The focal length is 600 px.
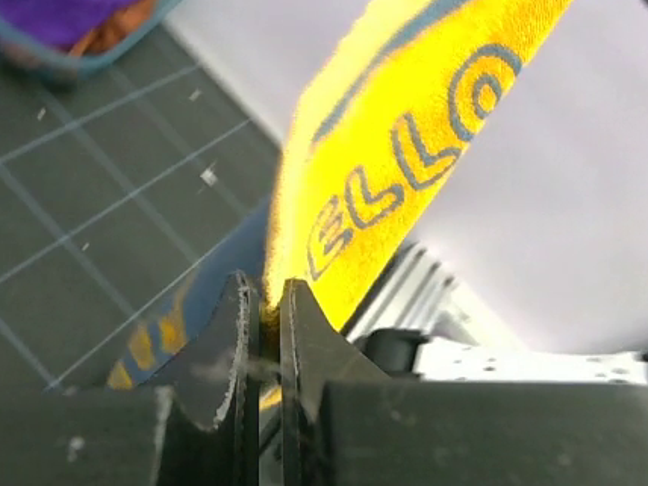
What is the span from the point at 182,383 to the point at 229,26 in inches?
34.00

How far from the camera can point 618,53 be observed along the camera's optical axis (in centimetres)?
64.9

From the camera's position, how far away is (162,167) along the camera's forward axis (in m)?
0.714

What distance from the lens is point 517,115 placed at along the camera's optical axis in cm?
74.0

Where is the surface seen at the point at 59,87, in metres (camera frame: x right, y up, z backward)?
(-0.316, 0.186, -0.682)

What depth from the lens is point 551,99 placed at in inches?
27.92

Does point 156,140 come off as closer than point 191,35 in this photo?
Yes

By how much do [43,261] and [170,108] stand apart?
0.924 ft

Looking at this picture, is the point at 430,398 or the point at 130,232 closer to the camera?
the point at 430,398

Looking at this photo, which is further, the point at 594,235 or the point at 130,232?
the point at 594,235

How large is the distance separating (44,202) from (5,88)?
150 millimetres

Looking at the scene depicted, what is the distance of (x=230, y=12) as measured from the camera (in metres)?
0.849

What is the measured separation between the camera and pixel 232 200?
753mm

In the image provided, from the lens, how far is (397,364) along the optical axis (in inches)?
22.82

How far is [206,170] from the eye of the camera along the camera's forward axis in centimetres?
75.1

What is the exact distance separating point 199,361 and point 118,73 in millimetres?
737

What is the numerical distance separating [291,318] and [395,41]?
0.348 feet

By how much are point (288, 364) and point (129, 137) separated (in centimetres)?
67.4

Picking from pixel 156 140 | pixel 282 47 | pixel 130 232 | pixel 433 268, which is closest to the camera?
pixel 130 232

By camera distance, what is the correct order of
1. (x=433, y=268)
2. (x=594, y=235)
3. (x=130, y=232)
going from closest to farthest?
(x=130, y=232), (x=594, y=235), (x=433, y=268)

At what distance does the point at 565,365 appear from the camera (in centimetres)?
52.7

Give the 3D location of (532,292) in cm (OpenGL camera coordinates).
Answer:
(29.6, -7.1, -87.3)

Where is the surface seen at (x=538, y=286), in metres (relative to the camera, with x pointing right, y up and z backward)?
(0.301, -0.061, -0.862)
